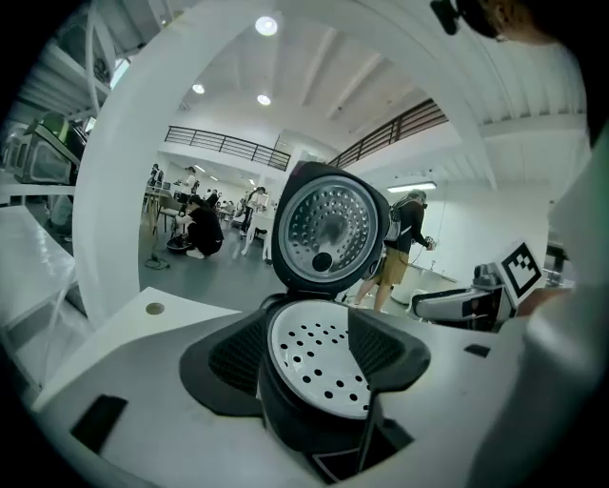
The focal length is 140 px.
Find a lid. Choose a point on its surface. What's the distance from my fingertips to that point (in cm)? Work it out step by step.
Where the fingertips would meet: pixel (317, 308), depth ≈ 11.0 cm
Lid: pixel (330, 219), depth ≈ 28.8 cm
Forward = object depth - fingertip depth = 28.8 - 11.0 = 17.8 cm
Right of the fingertips ≈ 4.0 cm
Down from the fingertips ≈ -10.0 cm
Total distance = sqrt(forward^2 + right^2 + down^2) = sqrt(17.8^2 + 4.0^2 + (-10.0)^2) = 20.8 cm
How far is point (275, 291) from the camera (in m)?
1.714
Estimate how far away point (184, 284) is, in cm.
112.1
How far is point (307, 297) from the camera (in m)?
0.314
